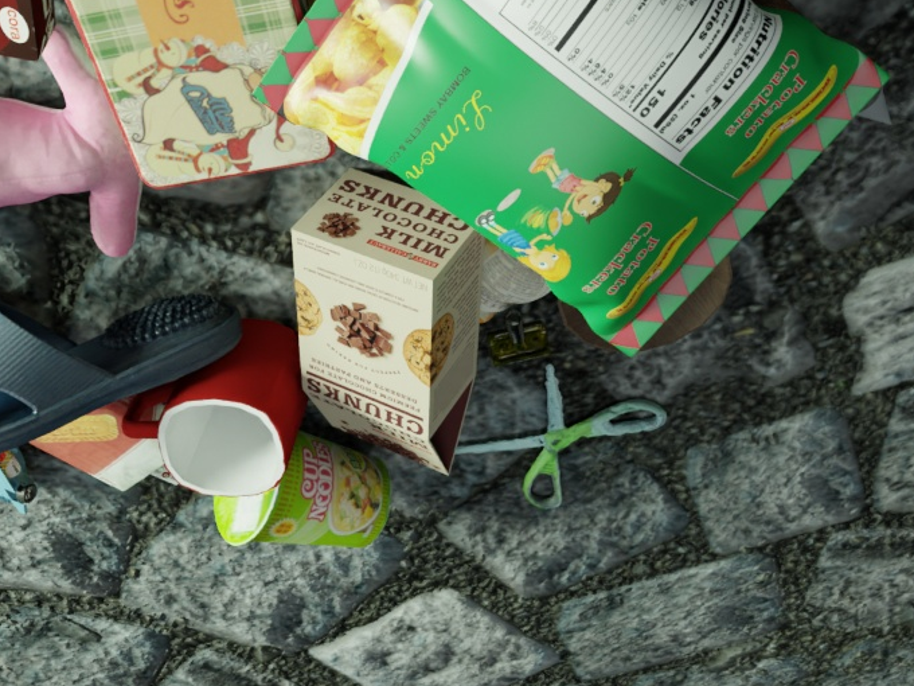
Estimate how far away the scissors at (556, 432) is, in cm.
95.7
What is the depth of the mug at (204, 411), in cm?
82.5
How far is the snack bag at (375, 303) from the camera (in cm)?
80.0
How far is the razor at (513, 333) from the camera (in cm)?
82.8
